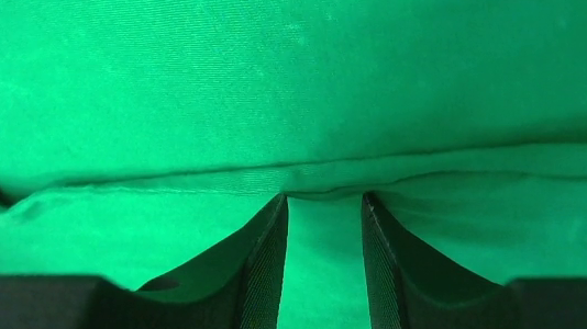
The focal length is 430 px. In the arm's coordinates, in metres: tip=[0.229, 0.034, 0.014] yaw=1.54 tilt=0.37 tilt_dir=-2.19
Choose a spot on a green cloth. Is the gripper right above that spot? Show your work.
Green cloth: at (201, 47)
Where the gripper would land: (328, 195)
Error right in the picture ≈ -0.041 m
Error up in the picture ≈ 0.050 m
Picture right, in the arm's axes = (cos(yaw), sin(yaw)) = (cos(1.54), sin(1.54)) = (0.031, 1.000)
Picture up, in the arm's axes = (-sin(yaw), cos(yaw)) = (-1.000, 0.031)
Move = error right × picture right + error up × picture up = -0.041 × (0.031, 1.000) + 0.050 × (-1.000, 0.031) = (-0.051, -0.039) m
New position = tip + move = (0.229, 0.034) + (-0.051, -0.039) = (0.178, -0.005) m
Distance to move = √((-0.051)² + (-0.039)²) = 0.064 m
Lined up (within 0.02 m)? 0.064 ≥ 0.02, so no
